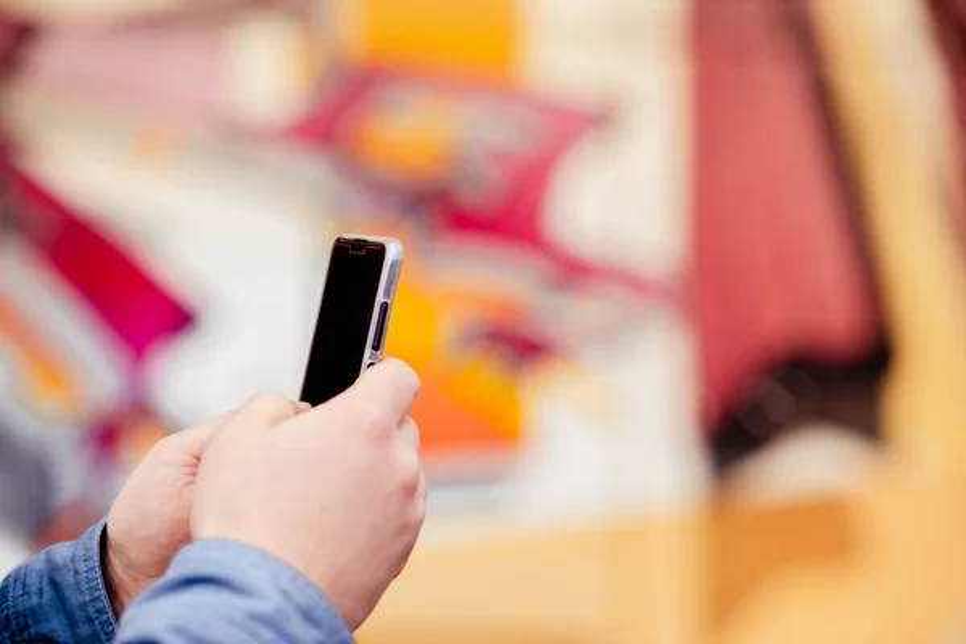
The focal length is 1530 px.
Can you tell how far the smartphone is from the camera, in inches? The camera is 28.6 inches from the smartphone.
